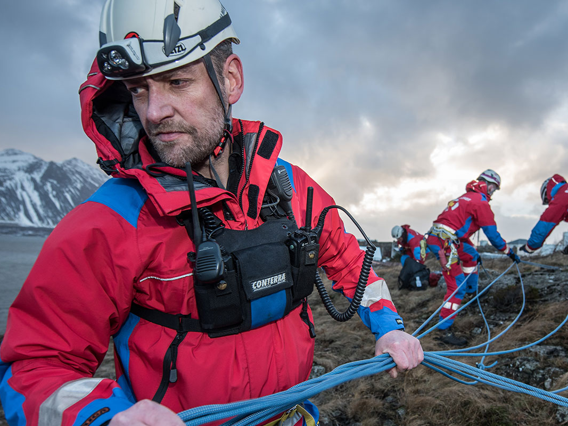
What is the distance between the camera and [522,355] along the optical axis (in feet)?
13.6

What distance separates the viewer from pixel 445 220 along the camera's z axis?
7.07 meters

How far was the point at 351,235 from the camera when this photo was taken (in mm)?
2171

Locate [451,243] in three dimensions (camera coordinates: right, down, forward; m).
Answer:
(3.17, 0.57, 6.80)

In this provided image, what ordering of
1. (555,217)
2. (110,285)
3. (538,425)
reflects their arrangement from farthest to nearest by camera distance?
(555,217), (538,425), (110,285)

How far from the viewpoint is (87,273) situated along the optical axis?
1.33m

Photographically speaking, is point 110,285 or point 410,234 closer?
point 110,285

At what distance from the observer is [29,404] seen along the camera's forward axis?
44.2 inches

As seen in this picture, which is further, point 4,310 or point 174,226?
point 4,310

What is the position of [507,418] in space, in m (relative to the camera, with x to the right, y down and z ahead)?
(1.84, 1.69, 2.91)

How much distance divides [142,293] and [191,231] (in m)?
0.29

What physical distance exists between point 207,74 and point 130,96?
46 cm

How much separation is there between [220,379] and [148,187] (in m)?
0.79

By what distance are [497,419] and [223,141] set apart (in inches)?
121

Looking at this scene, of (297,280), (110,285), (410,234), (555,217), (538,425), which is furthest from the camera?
(410,234)

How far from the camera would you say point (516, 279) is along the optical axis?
23.8 ft

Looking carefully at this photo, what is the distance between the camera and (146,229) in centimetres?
150

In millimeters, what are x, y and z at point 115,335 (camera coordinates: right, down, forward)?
(-654, 487, 1593)

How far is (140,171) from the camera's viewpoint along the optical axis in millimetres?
1520

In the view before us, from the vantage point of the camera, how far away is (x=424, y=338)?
5.89m

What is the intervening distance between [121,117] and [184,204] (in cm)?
75

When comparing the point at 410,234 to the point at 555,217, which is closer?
the point at 555,217

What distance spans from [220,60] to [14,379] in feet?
4.98
